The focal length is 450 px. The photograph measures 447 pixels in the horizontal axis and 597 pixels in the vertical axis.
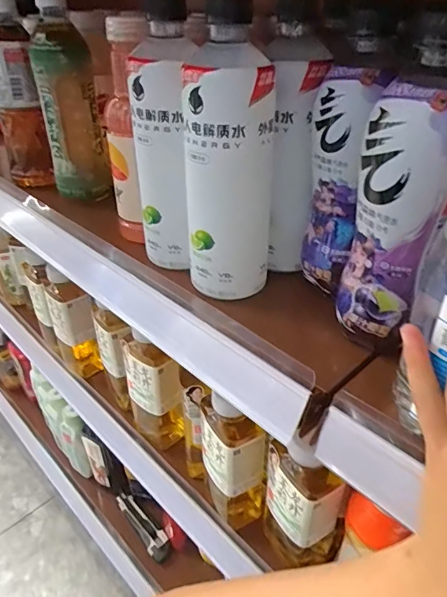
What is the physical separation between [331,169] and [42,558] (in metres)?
1.104

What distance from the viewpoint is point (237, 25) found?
0.286 meters

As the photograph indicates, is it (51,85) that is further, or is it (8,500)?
(8,500)

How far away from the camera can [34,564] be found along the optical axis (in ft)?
3.377

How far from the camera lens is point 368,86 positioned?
273mm

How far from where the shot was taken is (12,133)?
2.086ft

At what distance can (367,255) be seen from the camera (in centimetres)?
27.9

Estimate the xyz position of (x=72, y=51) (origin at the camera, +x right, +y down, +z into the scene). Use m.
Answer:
(-0.170, -0.278, 0.507)

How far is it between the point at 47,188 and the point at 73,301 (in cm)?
16.6

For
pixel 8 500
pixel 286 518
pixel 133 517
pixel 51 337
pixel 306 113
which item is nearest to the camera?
pixel 306 113

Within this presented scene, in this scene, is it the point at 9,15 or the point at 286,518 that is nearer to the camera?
the point at 286,518

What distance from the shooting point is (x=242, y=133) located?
0.298m

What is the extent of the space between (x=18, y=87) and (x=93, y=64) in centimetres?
11.8

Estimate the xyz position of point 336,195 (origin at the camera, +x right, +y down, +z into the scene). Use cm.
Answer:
(8.3, -7.5, 31.9)

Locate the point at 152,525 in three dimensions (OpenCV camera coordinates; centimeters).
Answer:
(-13.5, 43.5, 87.0)

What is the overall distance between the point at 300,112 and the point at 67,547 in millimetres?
1094

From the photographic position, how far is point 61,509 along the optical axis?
110.7 cm

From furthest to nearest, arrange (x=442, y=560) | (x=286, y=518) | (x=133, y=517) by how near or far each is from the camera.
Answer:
(x=133, y=517) → (x=286, y=518) → (x=442, y=560)

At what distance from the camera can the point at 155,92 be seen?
1.081 ft

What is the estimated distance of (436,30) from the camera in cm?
21.3

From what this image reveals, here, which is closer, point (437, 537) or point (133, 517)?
point (437, 537)

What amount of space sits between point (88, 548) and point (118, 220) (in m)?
0.890

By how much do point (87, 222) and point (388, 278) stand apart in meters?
0.407
